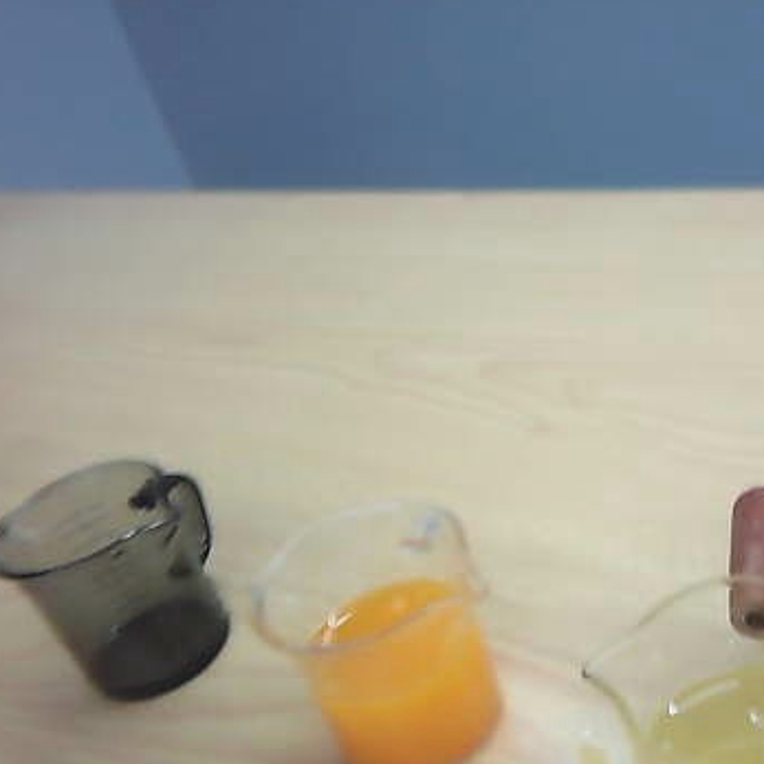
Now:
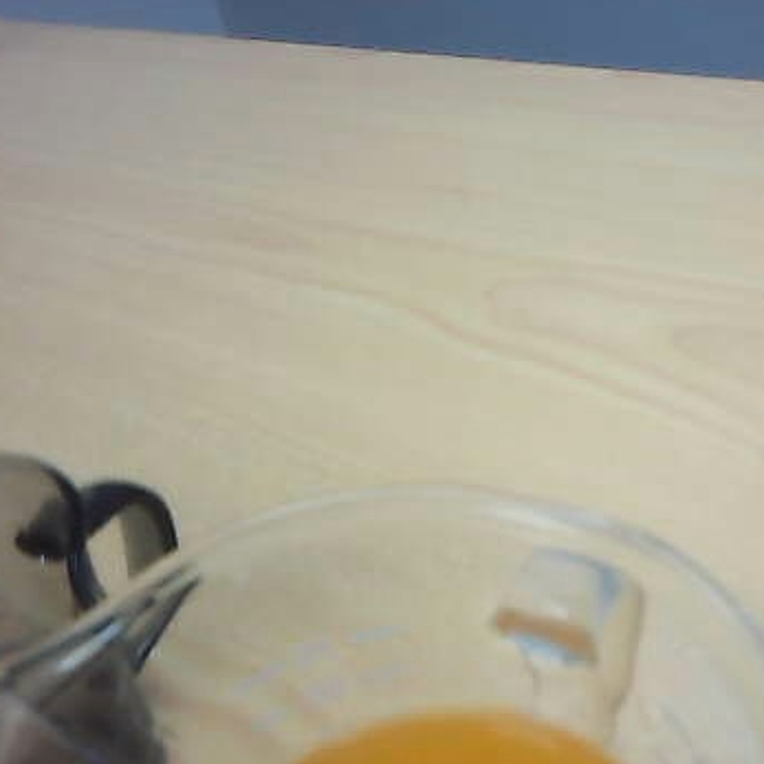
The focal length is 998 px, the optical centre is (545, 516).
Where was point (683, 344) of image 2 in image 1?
[487, 373]
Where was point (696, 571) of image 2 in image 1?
[478, 490]
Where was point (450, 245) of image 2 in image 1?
[351, 330]
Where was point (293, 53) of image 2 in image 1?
[238, 202]
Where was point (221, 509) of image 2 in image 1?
[222, 499]
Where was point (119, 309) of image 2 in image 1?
[143, 397]
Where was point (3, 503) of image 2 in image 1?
[126, 483]
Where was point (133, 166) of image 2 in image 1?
[134, 301]
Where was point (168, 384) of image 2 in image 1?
[181, 437]
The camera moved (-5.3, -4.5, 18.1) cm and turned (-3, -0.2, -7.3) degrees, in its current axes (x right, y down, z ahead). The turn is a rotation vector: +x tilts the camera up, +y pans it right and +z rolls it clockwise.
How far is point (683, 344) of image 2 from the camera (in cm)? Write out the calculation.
In image 1: (487, 373)
Lens distortion: small
With the camera's turn undone = (487, 373) rotated by (3, 0.2, 7.3) degrees = (512, 313)
Disparity in x = 512 - 683 = -171 px
Pixels from centre = 512 - 545 = -33 px
Depth = (focal length * move right - pixels from centre * move ahead) / disparity = (998 * (-5.3) - (-33) * 18.1) / (-171) = (-5289.4 - (-597.3)) / (-171) = -4692.1 / (-171) = 27.4 cm
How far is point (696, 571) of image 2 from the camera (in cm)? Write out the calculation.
In image 1: (478, 490)
Lens distortion: small
With the camera's turn undone = (478, 490) rotated by (3, 0.2, 7.3) degrees = (488, 430)
Disparity in x = 488 - 696 = -208 px
Pixels from centre = 488 - 545 = -57 px
Depth = (focal length * move right - pixels from centre * move ahead) / disparity = (998 * (-5.3) - (-57) * 18.1) / (-208) = (-5289.4 - (-1031.7)) / (-208) = -4257.7 / (-208) = 20.5 cm
